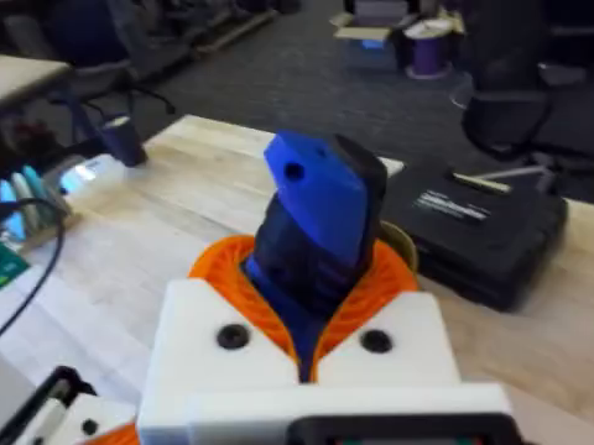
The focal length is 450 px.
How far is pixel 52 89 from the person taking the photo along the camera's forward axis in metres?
2.260

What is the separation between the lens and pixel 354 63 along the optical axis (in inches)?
131.72

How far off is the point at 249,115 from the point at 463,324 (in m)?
2.844

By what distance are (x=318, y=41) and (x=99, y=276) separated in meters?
3.740

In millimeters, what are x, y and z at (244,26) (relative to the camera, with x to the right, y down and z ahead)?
(-554, -2070, 4736)

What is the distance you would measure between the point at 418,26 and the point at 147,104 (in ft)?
7.241

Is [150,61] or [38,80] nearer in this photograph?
[38,80]

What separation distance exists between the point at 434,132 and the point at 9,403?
8.149ft

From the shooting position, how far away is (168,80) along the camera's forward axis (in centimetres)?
408.1

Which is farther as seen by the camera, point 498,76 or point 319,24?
point 319,24

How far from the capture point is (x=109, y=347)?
0.609 metres

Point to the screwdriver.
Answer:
[312,229]

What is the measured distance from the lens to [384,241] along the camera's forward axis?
541mm

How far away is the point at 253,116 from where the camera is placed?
3.153 meters

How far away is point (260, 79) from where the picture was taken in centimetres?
363.2

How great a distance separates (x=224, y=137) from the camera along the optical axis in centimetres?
100.4

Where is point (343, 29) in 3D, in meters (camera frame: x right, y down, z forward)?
(0.332, -1.389, 3.217)

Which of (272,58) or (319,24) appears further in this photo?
(319,24)
